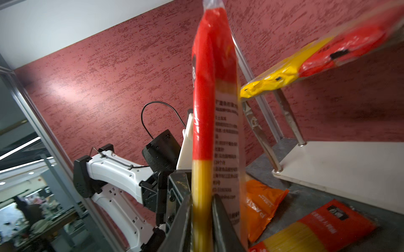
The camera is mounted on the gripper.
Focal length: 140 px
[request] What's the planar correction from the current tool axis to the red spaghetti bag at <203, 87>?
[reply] Roughly 0.004 meters right and 0.067 meters up.
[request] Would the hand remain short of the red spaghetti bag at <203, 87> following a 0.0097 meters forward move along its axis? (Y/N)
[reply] Y
